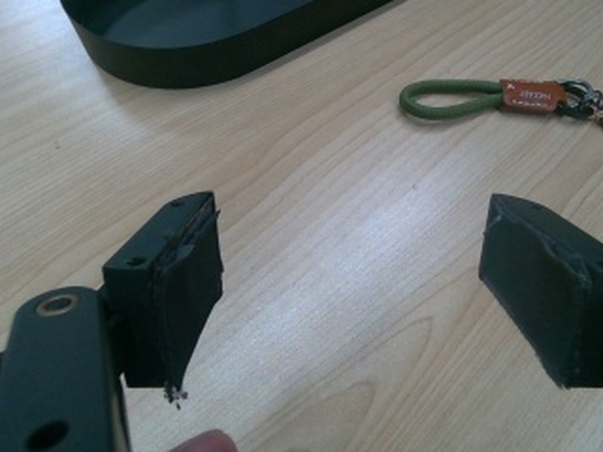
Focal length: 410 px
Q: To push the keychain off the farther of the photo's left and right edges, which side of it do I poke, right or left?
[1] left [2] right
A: 2
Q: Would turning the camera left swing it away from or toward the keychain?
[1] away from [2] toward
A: 1
